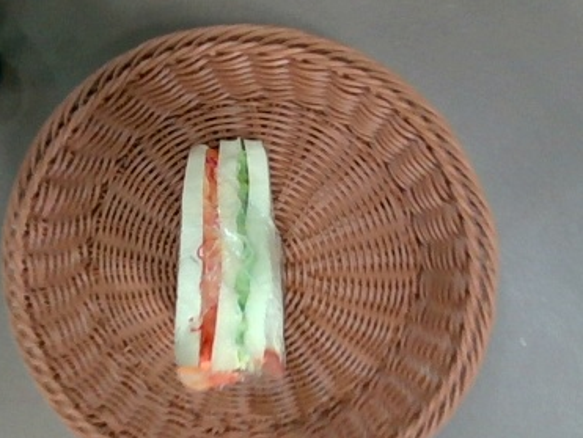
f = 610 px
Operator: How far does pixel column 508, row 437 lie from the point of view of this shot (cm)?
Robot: Around 41.6 cm.
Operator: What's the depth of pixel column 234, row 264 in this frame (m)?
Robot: The camera is 0.320 m from pixel column 234, row 264.
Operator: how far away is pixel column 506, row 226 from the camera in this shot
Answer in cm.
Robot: It's about 39.7 cm away.
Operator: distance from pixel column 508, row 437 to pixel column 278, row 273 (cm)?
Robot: Straight line: 21.3 cm.
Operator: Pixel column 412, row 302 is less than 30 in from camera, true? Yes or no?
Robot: Yes
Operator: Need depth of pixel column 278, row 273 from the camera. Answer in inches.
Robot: 13.3 in, roughly.
